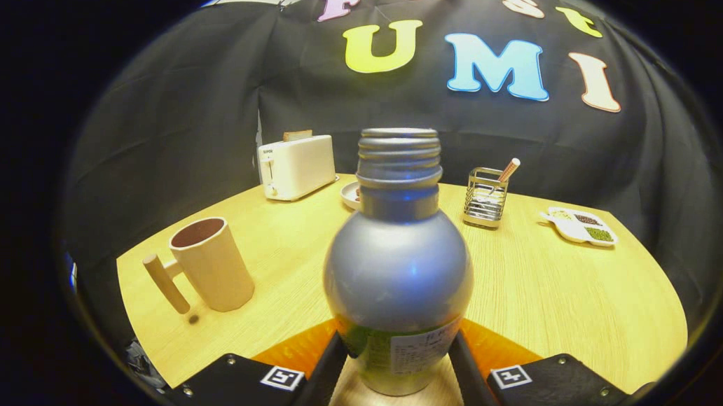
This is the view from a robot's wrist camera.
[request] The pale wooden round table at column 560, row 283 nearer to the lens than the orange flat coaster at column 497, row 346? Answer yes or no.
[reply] no
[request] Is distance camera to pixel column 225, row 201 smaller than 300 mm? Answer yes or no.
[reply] no
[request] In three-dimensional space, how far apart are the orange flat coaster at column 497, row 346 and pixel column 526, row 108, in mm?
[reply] about 716 mm
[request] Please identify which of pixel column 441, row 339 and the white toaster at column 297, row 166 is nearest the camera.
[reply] pixel column 441, row 339
